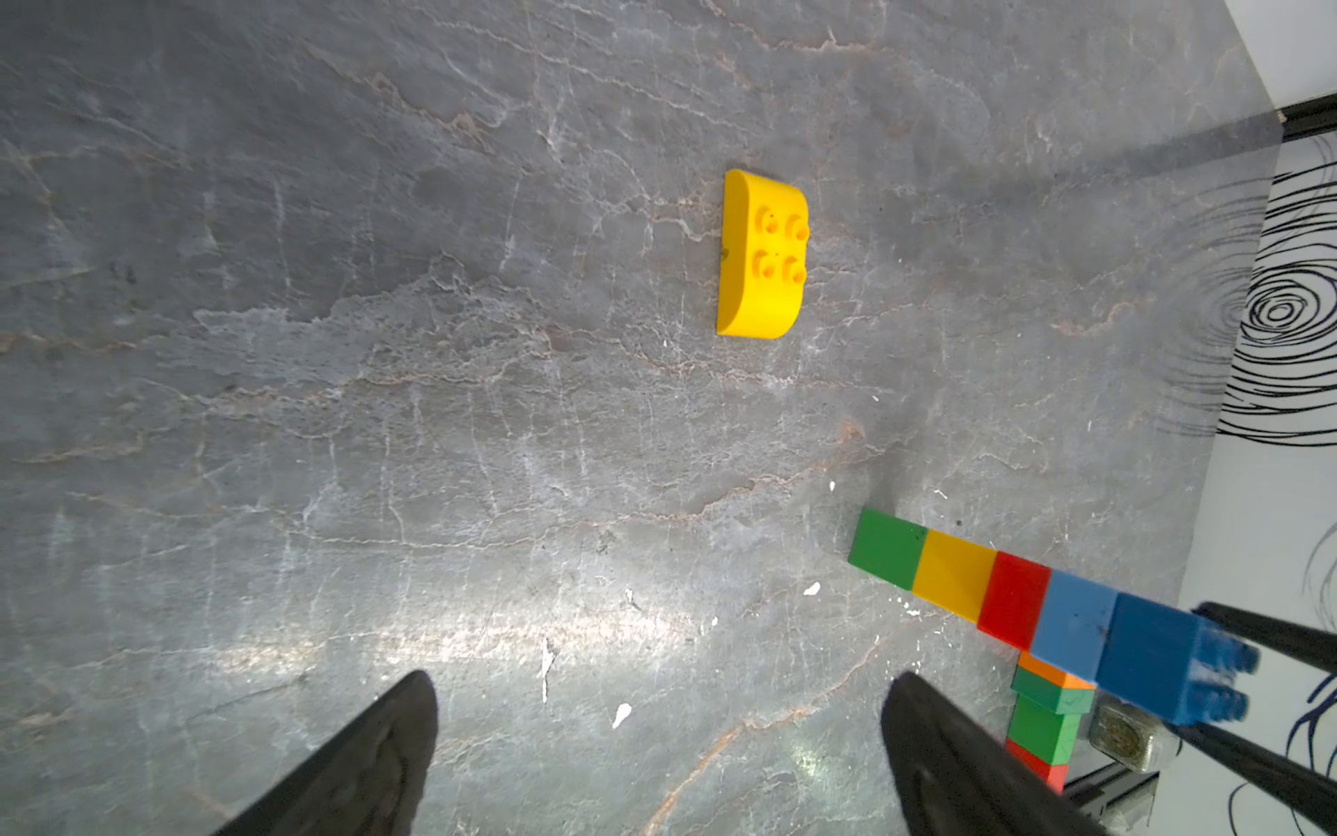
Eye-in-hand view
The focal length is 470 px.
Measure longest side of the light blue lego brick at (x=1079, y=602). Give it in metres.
0.032 m
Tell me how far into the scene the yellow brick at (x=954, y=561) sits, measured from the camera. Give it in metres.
0.218 m
